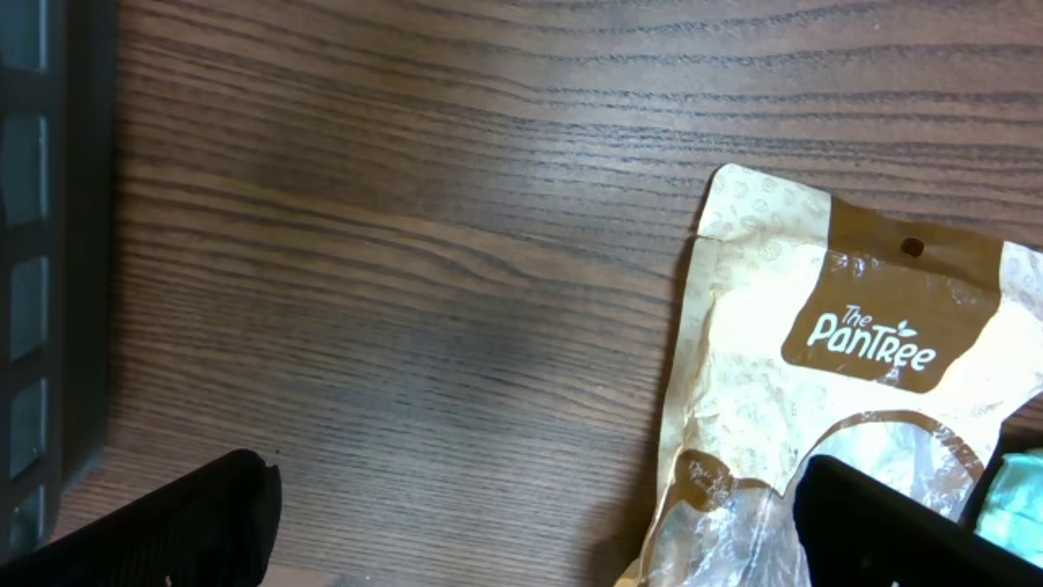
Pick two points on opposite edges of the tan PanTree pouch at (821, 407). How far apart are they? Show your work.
Real size ≈ 13.4 cm
Edge pixels: (672, 374), (993, 447)
Size in pixels = √((993 − 672)² + (447 − 374)²) = 329 px
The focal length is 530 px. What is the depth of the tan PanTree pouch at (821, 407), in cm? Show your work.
Depth = focal length × real size / size in pixels = 530 × 13.4 / 329 = 21.6 cm
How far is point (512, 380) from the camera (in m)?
0.208
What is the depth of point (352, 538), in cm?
22.6
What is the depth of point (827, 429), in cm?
20.3
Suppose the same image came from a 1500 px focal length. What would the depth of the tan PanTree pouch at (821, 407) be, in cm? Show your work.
Depth = focal length × real size / size in pixels = 1500 × 13.4 / 329 = 61.1 cm
